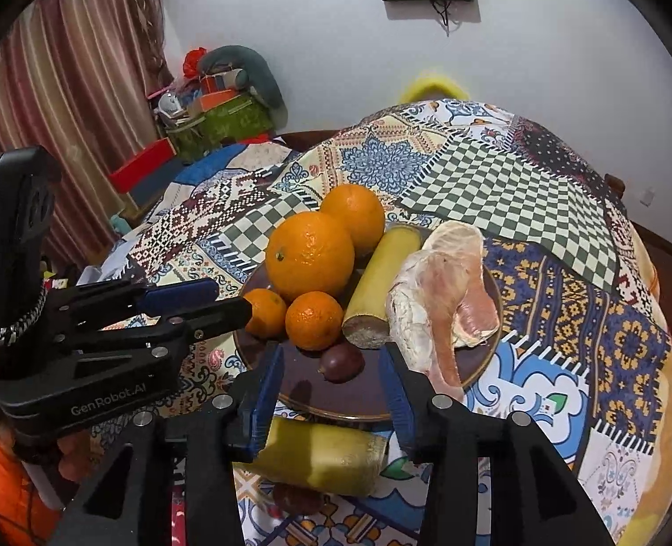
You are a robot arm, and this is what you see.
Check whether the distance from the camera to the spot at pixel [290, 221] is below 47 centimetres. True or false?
true
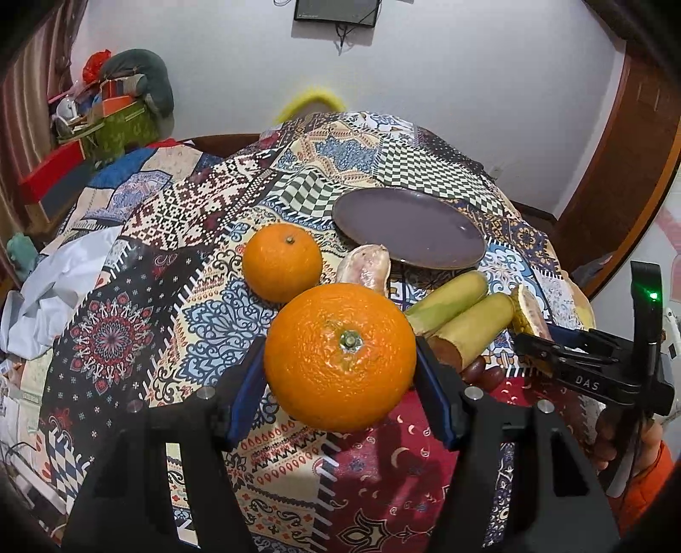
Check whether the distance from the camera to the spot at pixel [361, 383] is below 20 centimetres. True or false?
true
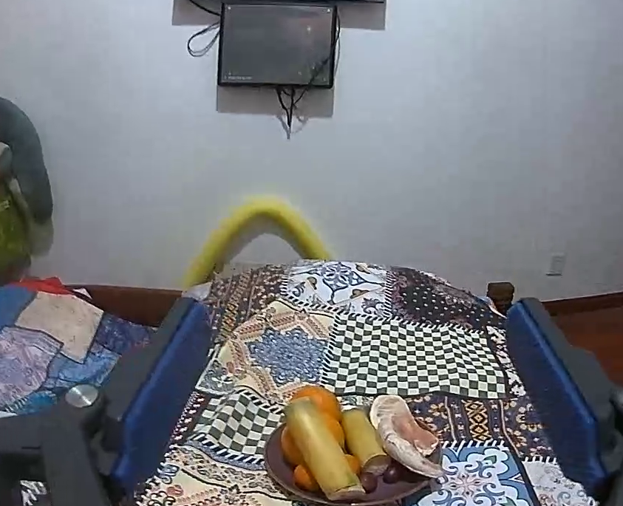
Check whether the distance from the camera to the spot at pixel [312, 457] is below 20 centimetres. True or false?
false
